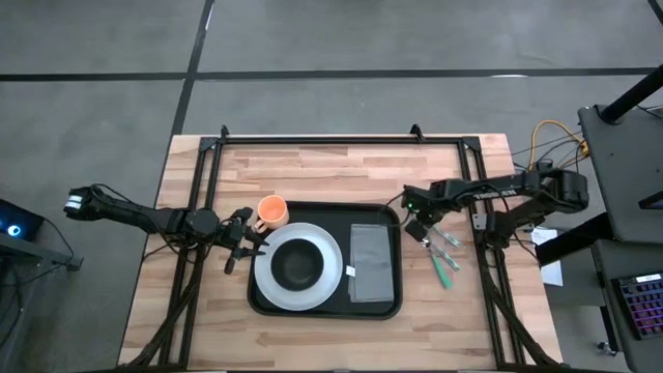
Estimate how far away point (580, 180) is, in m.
0.68
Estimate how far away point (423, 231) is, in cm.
96.6
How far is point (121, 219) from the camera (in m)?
0.87
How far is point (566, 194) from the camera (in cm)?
67.4
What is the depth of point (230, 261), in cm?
86.5
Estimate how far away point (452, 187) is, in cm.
81.7
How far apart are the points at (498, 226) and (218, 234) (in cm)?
75.3
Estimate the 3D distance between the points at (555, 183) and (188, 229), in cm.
86.6
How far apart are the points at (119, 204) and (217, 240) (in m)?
0.25
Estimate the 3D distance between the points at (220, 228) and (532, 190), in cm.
75.3
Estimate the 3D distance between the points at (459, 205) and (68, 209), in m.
0.97
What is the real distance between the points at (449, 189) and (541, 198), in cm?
19.7
